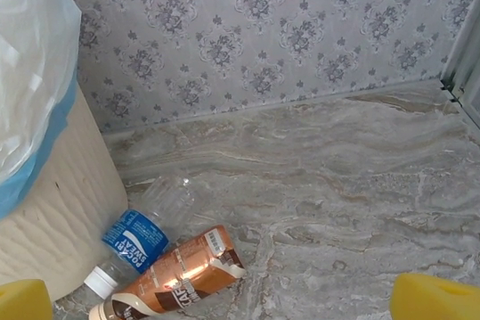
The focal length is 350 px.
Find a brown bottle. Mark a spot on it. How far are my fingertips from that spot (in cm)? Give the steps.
Where the fingertips would meet: pixel (220, 293), depth ≈ 9.3 cm
Brown bottle: pixel (172, 280), depth ≈ 33.8 cm
Forward = object depth − fingertip depth = 33.8 − 9.3 = 24.5 cm
Right of the fingertips ≈ -4.4 cm
Down from the fingertips ≈ 8.0 cm
Distance = √(forward² + right² + down²) = √(24.5² + (-4.4)² + 8.0²) = 26.1 cm
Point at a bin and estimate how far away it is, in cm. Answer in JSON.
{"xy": [12, 225], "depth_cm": 27.1}
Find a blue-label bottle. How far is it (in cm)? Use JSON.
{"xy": [134, 240], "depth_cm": 36.4}
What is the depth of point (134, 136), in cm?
55.1
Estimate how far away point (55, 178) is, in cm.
29.4
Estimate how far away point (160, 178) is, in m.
0.476
